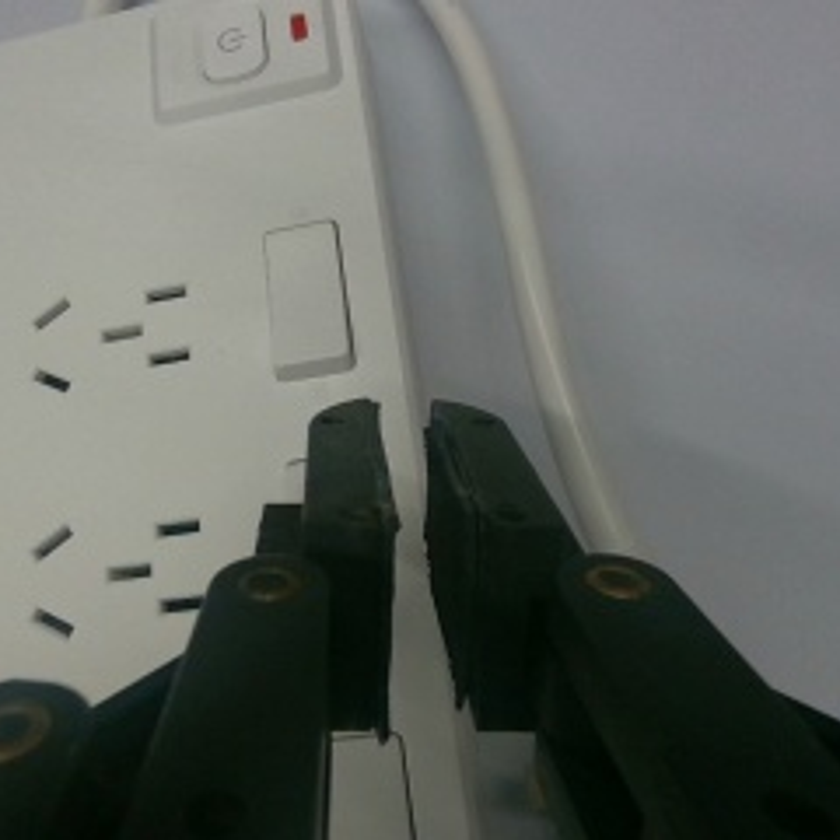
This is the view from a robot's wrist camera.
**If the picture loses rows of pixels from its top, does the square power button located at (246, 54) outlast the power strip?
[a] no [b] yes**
a

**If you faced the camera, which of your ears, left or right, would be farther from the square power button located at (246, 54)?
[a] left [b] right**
a

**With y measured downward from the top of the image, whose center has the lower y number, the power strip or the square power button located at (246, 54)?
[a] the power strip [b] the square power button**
b

